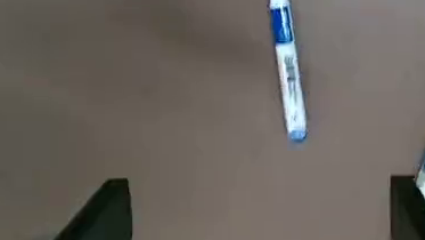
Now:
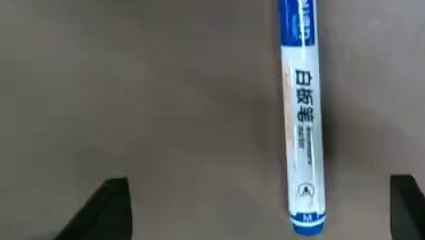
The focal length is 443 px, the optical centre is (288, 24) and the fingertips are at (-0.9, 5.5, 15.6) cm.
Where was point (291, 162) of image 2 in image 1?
[286, 104]
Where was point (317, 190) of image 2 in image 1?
[301, 117]
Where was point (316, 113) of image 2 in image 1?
[297, 76]
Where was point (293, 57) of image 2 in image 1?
[282, 49]
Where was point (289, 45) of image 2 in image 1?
[280, 42]
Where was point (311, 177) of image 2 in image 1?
[297, 110]
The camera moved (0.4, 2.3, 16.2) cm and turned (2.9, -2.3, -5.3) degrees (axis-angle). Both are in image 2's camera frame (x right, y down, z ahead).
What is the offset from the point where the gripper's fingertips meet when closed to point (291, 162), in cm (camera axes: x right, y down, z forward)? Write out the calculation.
Same point in image 1: (286, 104)
Lens distortion: small, but the shift is too small to rely on once the turn is undone
Estimated depth ≈ 17.8 cm
Right of the camera = (x - centre x) · depth / focal length = (291 - 288) · 17.8 / 443 = 0.1 cm
Down from the camera = (y - centre y) · depth / focal length = (162 - 24) · 17.8 / 443 = 5.5 cm
From the fingertips = (right, down, depth) - fingertips = (0.1, 5.5, 17.8) - (-0.9, 5.5, 15.6) = (1.0, 0.0, 2.2) cm
Between the fingers? no
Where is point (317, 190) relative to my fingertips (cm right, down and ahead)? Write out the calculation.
Same point in image 1: (301, 117)
Lens distortion: small
With the camera's turn undone = (301, 117) rotated by (-2.9, 2.3, 5.3) degrees = (309, 142)
Parallax in y = 142 - 190 = -48 px
Pixels from centre = 142 - 24 = 118 px
Depth = (focal length · move down - pixels from centre · move ahead) / parallax = (443 · 2.3 - 118 · 16.2) / (-48) = (1018.9 - 1911.6) / (-48) = -892.7 / (-48) = 18.6 cm
Right of the camera = (x - centre x) · depth / focal length = (317 - 288) · 18.6 / 443 = 1.2 cm
Down from the camera = (y - centre y) · depth / focal length = (190 - 24) · 18.6 / 443 = 7.0 cm
From the fingertips = (right, down, depth) - fingertips = (1.2, 7.0, 18.6) - (-0.9, 5.5, 15.6) = (2.1, 1.5, 3.0) cm
Between the fingers? no
